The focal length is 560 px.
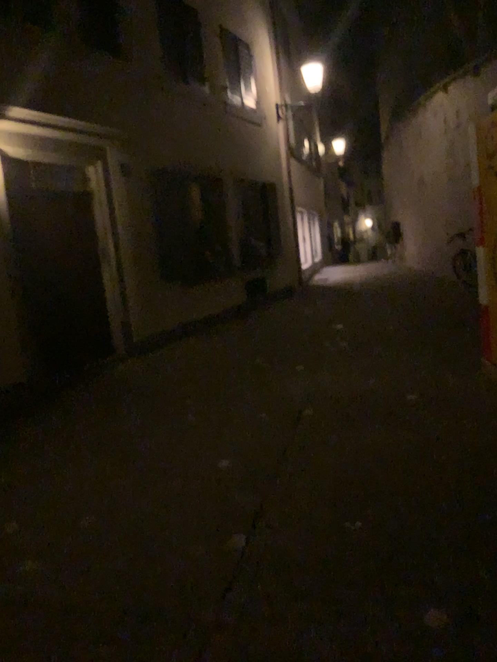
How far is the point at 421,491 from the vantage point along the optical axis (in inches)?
117

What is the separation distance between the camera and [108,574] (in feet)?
8.47

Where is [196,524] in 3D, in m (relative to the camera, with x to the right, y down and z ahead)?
(-0.27, 1.06, 2.94)

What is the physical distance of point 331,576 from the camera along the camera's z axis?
7.75 feet

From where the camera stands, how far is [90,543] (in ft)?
9.36

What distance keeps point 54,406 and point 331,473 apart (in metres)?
2.54

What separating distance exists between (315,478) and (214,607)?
1.20 metres

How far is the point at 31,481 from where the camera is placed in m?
3.55

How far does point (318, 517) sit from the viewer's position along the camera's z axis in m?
2.88

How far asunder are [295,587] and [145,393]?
2.89 m

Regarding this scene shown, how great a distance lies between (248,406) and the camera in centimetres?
458

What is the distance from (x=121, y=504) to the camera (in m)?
3.22

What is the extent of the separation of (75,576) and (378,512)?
4.92 ft

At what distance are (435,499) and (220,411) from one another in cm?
198

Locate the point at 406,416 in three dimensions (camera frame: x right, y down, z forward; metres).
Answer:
(1.17, 0.68, 4.10)

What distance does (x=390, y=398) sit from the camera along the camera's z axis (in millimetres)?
4543

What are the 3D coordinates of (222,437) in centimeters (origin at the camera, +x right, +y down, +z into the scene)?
(-18, 81, 397)
